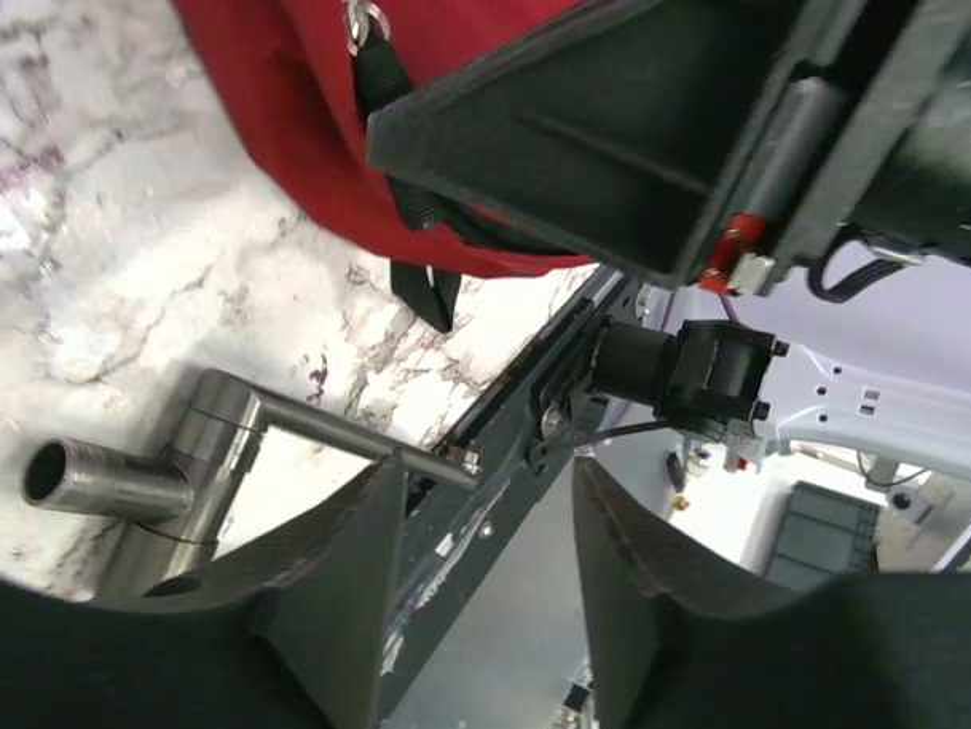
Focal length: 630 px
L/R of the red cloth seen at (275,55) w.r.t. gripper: left
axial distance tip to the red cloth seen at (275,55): 12.0 cm
